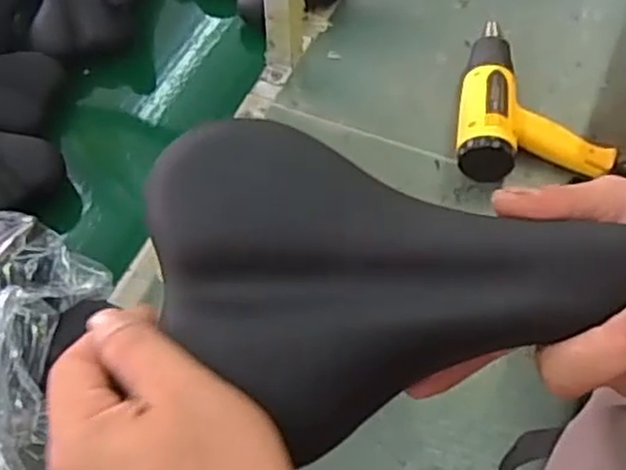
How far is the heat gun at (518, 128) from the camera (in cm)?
100.6
